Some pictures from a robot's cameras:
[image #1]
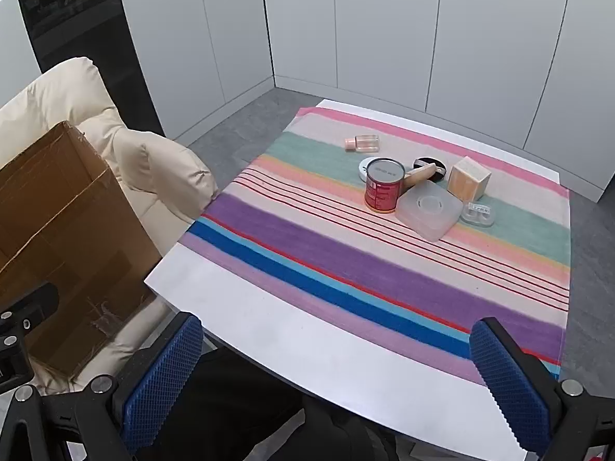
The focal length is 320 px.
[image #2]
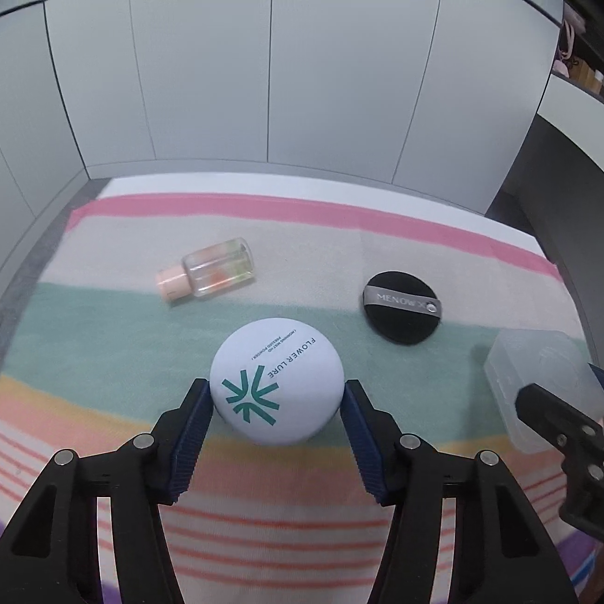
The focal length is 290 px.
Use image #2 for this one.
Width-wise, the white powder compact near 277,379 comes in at 5.3 cm.
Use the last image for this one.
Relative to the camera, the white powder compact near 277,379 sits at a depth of 10.5 cm.
